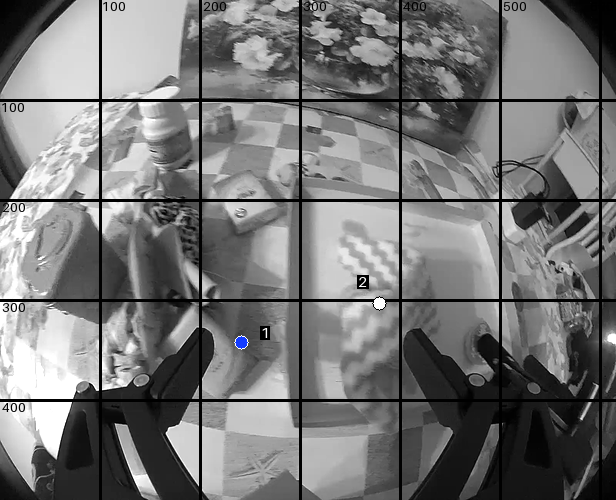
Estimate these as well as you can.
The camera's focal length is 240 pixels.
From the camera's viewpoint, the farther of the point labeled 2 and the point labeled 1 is the point labeled 1.
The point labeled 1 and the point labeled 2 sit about 4.6 inches from each other.
